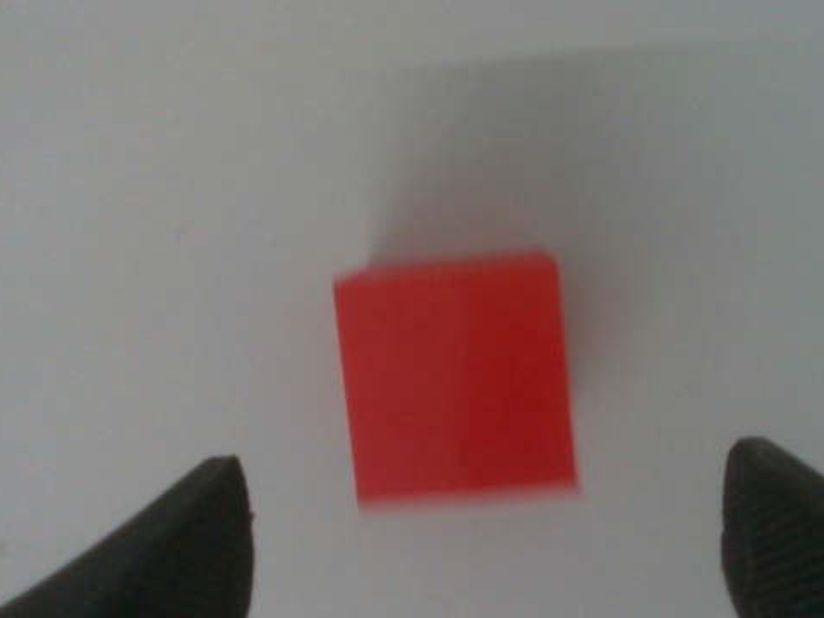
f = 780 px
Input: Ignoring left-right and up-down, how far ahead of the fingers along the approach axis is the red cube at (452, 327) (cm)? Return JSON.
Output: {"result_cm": 5.3}
